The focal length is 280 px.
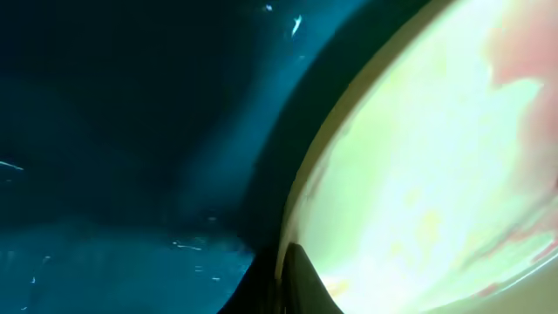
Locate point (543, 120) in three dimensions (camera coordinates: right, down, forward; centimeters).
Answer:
(8.9, -1.2, 9.5)

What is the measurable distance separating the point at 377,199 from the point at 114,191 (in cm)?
7.8

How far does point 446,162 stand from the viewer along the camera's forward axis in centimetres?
9.2

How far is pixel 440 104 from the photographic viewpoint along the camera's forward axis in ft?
0.263

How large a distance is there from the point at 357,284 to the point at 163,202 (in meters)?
0.080

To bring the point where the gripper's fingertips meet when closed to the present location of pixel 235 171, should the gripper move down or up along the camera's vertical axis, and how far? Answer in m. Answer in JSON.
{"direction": "up", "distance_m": 0.030}

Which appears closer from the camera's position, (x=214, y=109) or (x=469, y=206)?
(x=214, y=109)

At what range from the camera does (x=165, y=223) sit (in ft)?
0.278

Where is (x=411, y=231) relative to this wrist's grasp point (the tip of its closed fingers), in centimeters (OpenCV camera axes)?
(4.9, -0.7, 0.8)

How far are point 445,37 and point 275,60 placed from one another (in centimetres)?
4.4

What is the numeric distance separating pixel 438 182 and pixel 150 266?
100 millimetres

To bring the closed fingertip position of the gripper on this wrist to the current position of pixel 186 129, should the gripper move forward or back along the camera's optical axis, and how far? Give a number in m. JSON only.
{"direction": "back", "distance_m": 0.024}

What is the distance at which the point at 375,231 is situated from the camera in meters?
0.098

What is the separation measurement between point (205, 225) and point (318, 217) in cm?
3.6

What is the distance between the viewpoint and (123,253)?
0.087 m

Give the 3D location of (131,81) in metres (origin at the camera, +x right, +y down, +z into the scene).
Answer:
(-0.033, -0.017, 0.063)

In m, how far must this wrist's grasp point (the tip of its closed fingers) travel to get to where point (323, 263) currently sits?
0.018

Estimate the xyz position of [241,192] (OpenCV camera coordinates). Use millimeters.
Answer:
(-11, 10, 84)

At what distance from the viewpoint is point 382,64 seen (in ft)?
0.231

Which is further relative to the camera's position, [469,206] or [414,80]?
[469,206]

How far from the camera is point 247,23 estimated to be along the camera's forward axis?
0.204 ft

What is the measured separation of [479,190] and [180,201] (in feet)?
0.341

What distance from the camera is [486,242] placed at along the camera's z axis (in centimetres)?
12.0

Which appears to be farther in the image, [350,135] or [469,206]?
[469,206]

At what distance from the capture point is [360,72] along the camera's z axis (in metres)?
0.070
